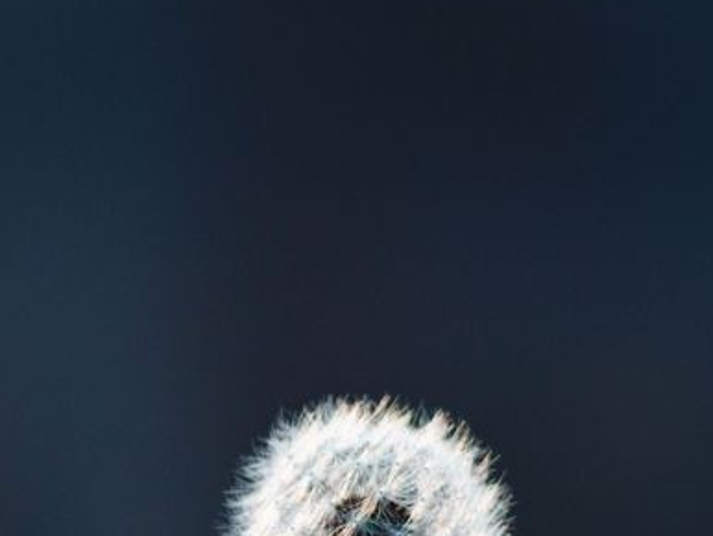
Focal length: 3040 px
- Depth estimate for the white dandelion puff at column 368, row 529, please. Report lengths in cm. Return JSON.
- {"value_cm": 47.6}
